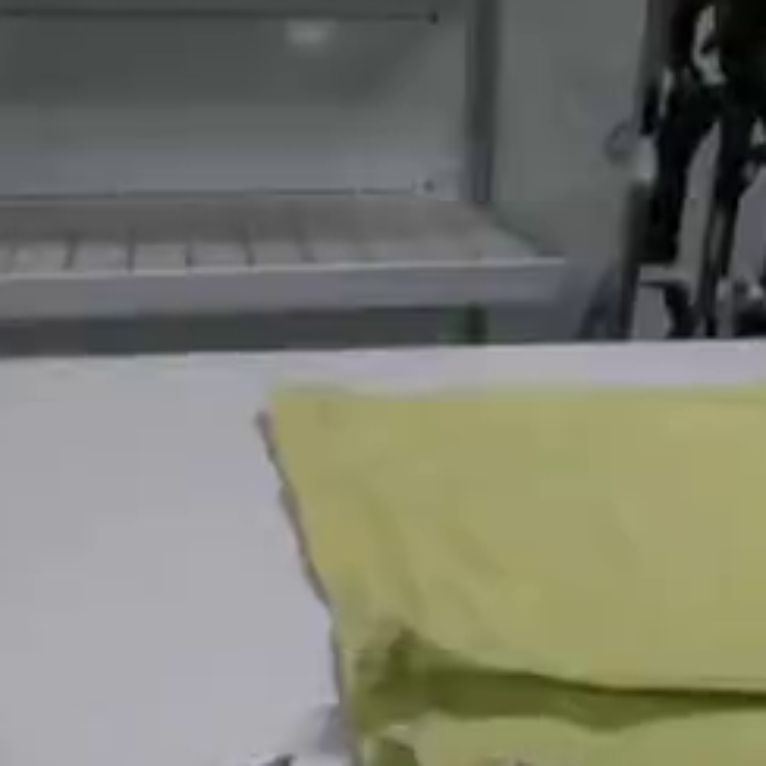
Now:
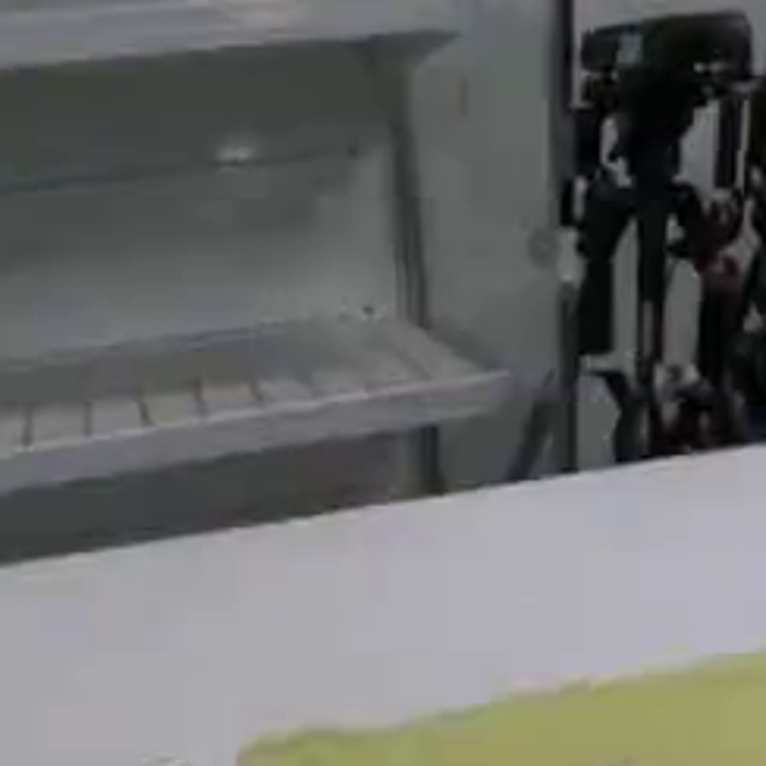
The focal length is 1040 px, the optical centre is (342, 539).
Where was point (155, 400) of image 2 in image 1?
[202, 247]
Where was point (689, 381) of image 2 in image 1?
[752, 298]
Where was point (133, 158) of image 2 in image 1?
out of view
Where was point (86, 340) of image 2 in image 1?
[138, 184]
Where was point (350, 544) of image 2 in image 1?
[385, 375]
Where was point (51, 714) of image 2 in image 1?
[62, 486]
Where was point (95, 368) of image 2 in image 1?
[145, 212]
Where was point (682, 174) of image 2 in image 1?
out of view
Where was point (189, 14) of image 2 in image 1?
out of view
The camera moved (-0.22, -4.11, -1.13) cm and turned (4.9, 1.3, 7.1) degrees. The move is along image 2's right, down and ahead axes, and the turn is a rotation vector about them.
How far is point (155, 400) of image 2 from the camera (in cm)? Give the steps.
Same point in image 1: (202, 247)
Lens distortion: small
Corrected for the turn = (202, 247) rotated by (-4.9, -1.3, -7.1) degrees = (152, 360)
Disparity in y = 360 - 400 = -40 px
Pixels from centre = 360 - 539 = -179 px
Depth = (focal length * move down - pixels from centre * move ahead) / disparity = (1040 * (-4.11) - (-179) * (-1.13)) / (-40) = (-4274.4 - 202.27) / (-40) = -4476.67 / (-40) = 111.9 cm
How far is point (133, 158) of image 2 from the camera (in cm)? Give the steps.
Same point in image 1: out of view, so can't triangulate
Depth by eye ≈ 123.8 cm
